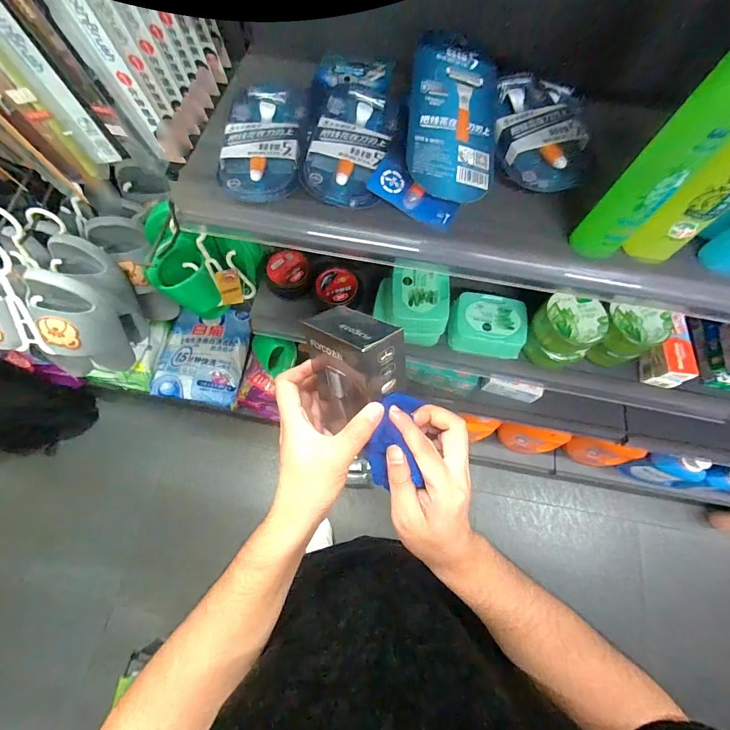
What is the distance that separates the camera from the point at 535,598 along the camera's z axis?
0.987ft

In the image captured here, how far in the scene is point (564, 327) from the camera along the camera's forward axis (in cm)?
54.0

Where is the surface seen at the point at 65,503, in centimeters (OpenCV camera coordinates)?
(-120.5, 55.7, 141.5)

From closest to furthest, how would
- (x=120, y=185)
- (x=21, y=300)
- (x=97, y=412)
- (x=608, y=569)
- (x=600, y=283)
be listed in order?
(x=600, y=283)
(x=21, y=300)
(x=120, y=185)
(x=608, y=569)
(x=97, y=412)

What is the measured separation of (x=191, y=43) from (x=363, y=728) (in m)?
0.678

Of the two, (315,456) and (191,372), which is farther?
(191,372)

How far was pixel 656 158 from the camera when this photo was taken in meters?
0.271

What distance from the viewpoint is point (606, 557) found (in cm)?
125.3

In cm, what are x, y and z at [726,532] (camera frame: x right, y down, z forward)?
(125.1, 57.8, 121.6)

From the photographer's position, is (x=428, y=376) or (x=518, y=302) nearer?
(x=518, y=302)

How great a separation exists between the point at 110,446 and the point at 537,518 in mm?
1690

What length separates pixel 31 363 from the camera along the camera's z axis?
127.9cm

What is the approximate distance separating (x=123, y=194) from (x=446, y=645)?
2.939 feet

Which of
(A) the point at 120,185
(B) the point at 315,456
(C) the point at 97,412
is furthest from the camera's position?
(C) the point at 97,412

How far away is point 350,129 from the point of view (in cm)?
38.6

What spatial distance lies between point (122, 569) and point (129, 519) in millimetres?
186

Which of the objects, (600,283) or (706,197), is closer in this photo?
(706,197)

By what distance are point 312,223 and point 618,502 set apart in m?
1.483

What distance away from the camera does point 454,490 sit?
0.268 metres

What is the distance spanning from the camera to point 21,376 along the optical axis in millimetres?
1265

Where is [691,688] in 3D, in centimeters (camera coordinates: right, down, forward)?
(110.1, 108.9, 118.6)

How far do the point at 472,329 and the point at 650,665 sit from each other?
149.2 cm

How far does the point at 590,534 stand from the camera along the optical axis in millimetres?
1271
